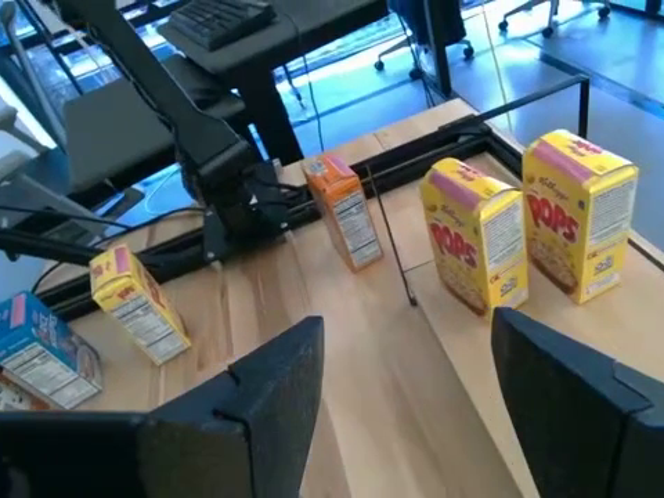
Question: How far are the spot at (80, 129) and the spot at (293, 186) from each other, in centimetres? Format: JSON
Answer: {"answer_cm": 68.0}

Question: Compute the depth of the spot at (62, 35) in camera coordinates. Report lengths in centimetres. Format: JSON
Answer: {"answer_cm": 282.8}

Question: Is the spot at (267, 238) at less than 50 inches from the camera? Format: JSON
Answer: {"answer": true}

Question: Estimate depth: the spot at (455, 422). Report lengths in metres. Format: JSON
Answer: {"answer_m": 0.374}

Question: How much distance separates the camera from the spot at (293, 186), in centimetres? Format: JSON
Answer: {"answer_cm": 68.8}

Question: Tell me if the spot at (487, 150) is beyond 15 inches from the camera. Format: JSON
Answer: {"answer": true}

